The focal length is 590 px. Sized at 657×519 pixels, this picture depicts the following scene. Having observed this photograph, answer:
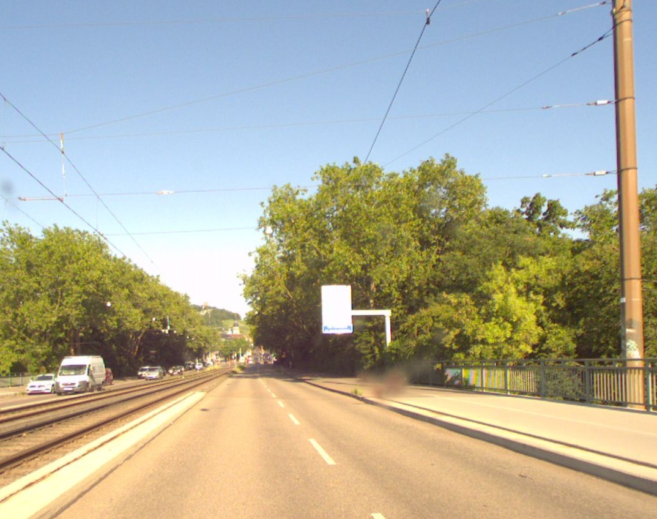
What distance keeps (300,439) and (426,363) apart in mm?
21263

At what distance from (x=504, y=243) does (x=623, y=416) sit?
20793mm

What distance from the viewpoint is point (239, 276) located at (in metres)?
68.7

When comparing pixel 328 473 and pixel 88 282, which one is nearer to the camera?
pixel 328 473

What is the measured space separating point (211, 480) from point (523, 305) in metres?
22.4

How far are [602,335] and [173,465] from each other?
2241 cm

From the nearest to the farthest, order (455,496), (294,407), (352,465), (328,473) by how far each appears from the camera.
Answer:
(455,496)
(328,473)
(352,465)
(294,407)

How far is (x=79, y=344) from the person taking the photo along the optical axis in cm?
7003

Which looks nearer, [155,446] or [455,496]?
[455,496]

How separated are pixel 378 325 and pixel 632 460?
114 feet

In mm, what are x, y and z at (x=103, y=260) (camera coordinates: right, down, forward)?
(-24718, -36, 62658)

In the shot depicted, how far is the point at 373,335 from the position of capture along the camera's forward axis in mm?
42699

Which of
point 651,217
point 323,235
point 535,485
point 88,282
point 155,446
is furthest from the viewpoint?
point 88,282

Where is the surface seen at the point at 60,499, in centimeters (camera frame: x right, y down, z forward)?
(-286, 250, 570)

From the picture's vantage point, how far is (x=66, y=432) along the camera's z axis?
12.4 meters

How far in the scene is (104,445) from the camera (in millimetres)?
9412

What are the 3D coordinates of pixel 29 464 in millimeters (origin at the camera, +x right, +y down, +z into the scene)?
(-4449, 2967, 7953)

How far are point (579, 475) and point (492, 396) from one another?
1305cm

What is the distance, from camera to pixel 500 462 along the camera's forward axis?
903 centimetres

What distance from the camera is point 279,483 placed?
718 centimetres

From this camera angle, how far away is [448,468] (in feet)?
27.5

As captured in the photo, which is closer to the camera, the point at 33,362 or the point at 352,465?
the point at 352,465

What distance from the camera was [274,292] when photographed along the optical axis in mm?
63354
